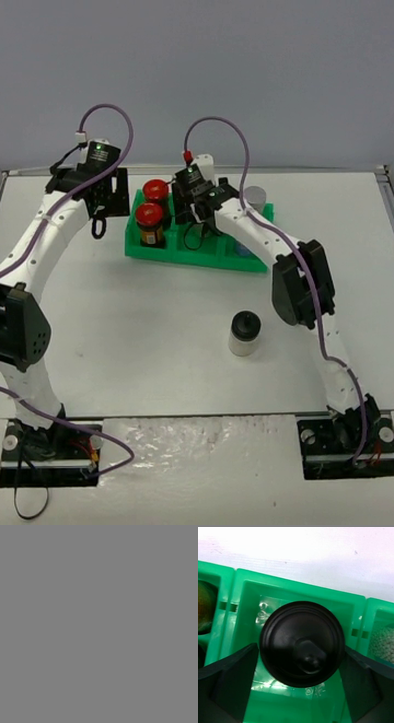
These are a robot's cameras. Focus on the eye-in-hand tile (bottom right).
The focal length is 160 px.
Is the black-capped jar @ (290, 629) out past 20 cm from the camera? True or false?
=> false
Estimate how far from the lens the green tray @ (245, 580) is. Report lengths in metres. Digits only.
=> 0.139
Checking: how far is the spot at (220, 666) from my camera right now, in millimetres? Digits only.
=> 90
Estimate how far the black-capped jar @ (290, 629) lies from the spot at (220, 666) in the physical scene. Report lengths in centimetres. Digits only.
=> 4.7
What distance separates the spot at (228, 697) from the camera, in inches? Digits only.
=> 3.5
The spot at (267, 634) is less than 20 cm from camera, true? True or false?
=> true
